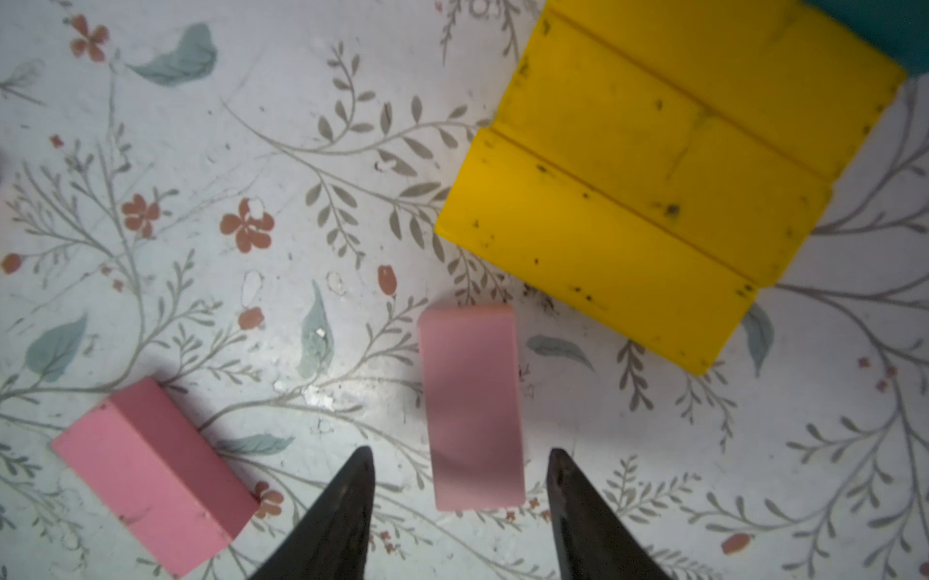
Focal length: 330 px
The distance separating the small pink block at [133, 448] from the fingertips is 0.107 m.
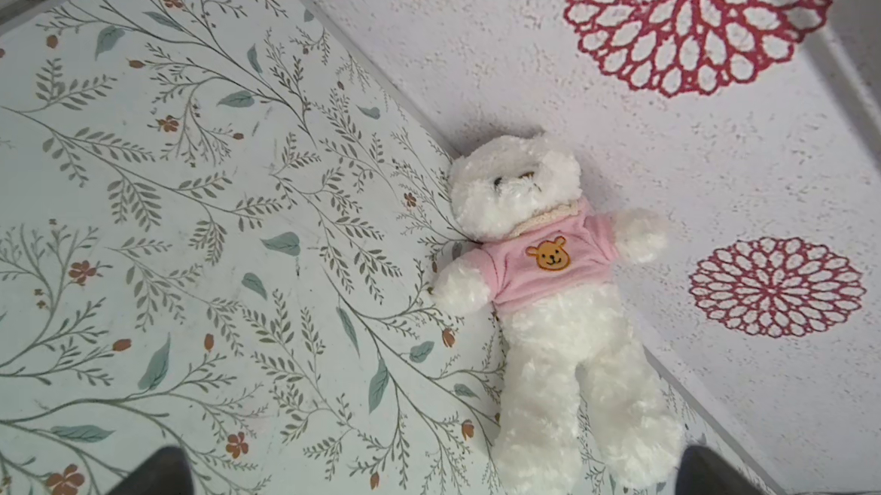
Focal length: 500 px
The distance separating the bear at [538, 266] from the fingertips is 0.374 m.
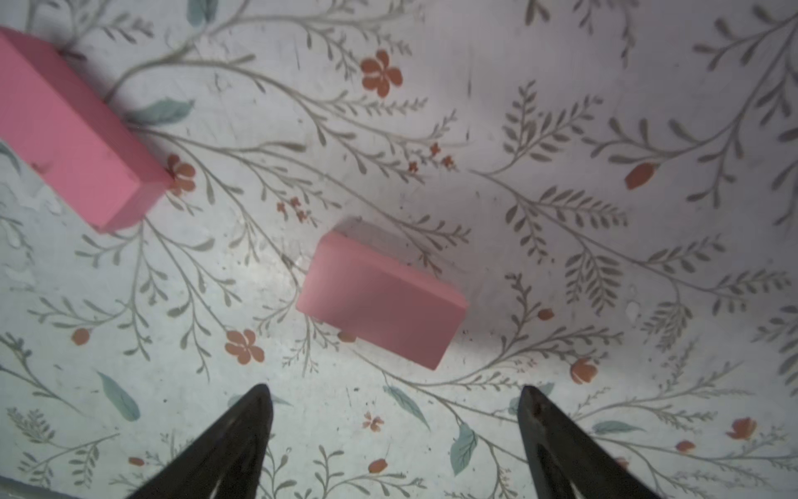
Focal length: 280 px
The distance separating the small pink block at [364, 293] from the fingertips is 0.037 m.
